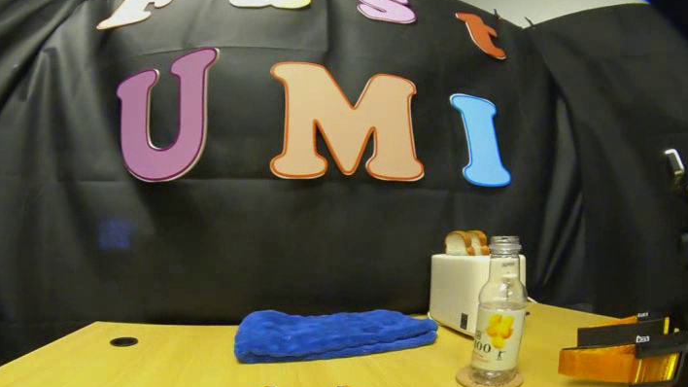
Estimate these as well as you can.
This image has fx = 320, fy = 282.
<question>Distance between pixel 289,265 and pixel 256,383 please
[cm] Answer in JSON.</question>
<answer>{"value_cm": 31.9}</answer>
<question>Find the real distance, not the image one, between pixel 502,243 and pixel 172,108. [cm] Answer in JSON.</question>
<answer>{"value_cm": 64.1}</answer>
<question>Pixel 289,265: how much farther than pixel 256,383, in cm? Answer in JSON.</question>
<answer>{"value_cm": 30.6}</answer>
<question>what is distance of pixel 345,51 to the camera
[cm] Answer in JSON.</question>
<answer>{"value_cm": 73.9}</answer>
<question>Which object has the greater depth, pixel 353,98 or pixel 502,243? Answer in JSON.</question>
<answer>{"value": "pixel 353,98"}</answer>
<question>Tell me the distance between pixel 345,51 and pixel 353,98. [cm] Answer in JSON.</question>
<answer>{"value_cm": 17.4}</answer>
